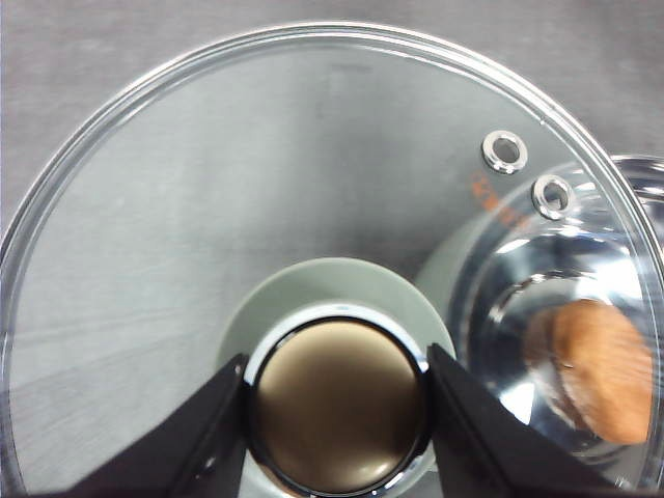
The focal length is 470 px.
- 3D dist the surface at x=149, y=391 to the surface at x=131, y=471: 0.34 m
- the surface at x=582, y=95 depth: 0.44 m
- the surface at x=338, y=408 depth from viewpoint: 0.10 m
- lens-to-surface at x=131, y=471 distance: 0.07 m
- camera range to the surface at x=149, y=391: 0.38 m
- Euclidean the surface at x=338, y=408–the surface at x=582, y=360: 0.25 m
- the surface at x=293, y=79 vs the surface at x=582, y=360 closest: The surface at x=582, y=360
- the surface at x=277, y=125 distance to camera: 0.43 m
